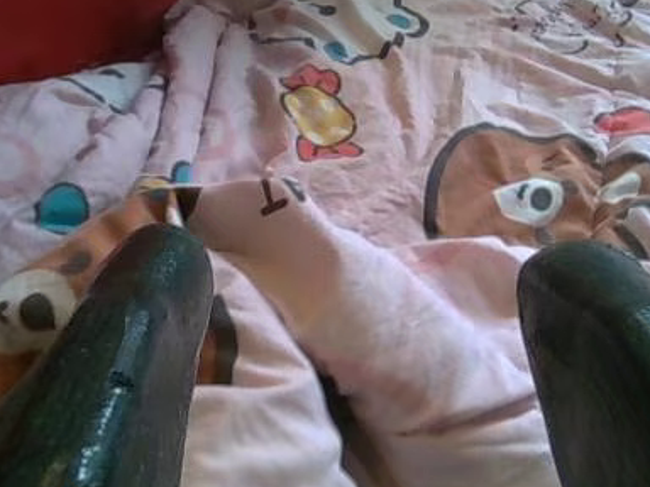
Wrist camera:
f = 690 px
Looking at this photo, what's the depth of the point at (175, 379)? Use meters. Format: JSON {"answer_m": 0.083}
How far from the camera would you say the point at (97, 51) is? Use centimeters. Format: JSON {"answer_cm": 64.6}
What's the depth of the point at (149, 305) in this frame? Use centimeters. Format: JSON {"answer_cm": 7.7}
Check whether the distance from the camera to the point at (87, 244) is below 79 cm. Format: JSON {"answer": true}
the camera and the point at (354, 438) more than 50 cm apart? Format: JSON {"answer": false}
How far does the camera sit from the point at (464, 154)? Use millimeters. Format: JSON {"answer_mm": 577}
